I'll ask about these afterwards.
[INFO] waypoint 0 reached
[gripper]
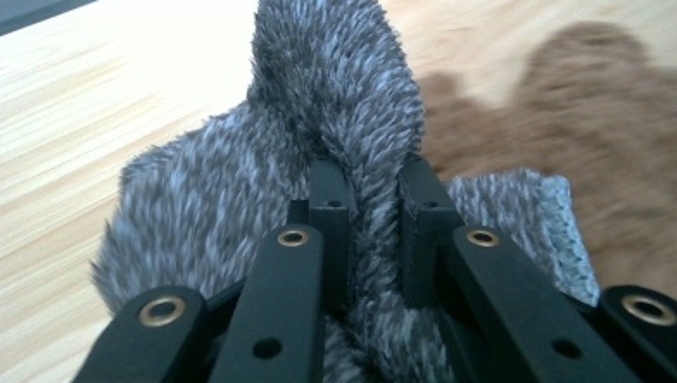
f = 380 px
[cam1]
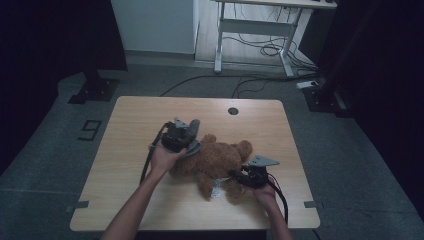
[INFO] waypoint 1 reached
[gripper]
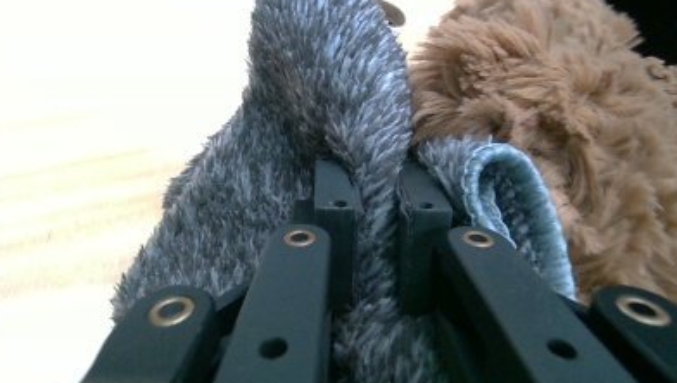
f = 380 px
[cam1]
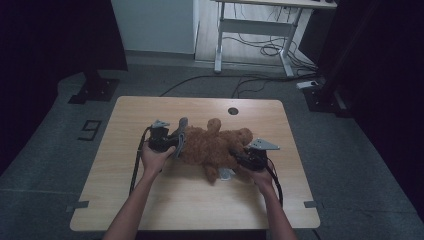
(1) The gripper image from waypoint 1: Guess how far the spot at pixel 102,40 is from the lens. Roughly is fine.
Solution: The depth is 253 millimeters.
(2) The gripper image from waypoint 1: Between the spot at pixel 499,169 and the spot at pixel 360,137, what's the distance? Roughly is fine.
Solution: They're about 36 millimeters apart.
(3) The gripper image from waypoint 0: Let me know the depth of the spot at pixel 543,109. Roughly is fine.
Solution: About 273 millimeters.
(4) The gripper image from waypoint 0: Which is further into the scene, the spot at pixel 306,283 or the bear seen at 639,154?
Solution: The bear seen at 639,154 lies farther out.
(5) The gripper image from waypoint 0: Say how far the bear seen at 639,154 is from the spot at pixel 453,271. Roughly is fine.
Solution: It's about 263 millimeters.
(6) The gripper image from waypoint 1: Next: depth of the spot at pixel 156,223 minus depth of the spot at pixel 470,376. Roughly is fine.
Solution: Close to 130 millimeters.
